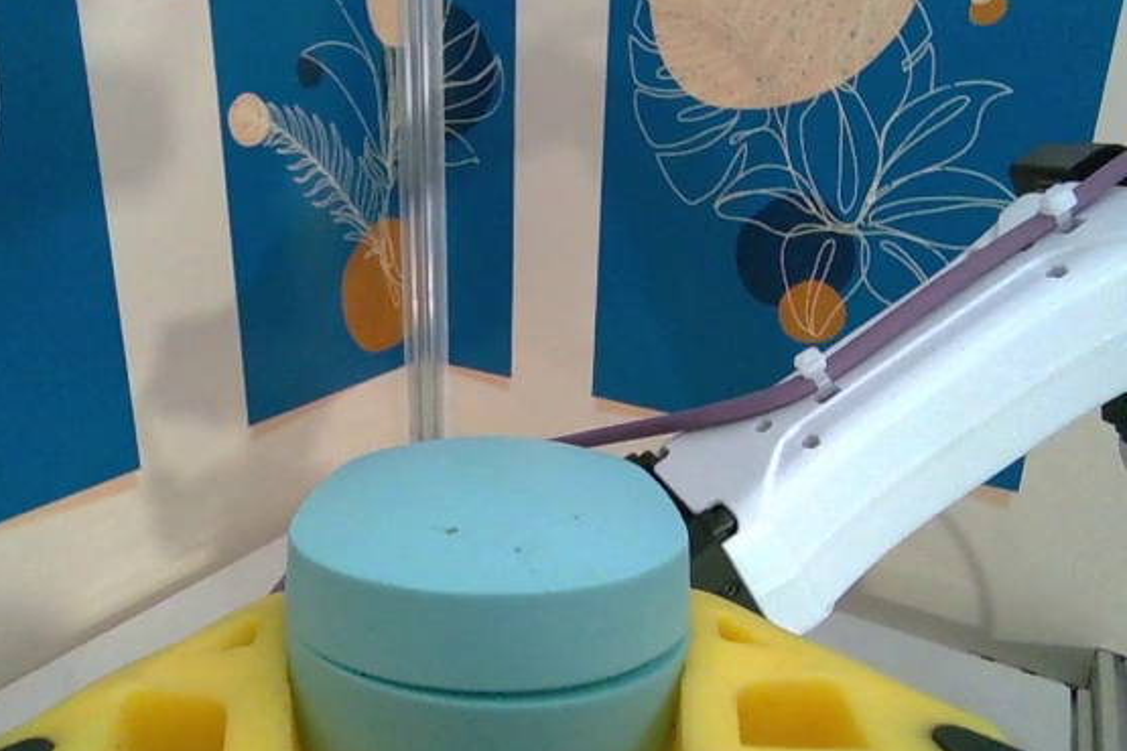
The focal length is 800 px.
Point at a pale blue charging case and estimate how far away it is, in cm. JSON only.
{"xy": [488, 589], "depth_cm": 6.2}
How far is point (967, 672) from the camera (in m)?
0.648
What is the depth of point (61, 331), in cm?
65.4
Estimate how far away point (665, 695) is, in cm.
6.9
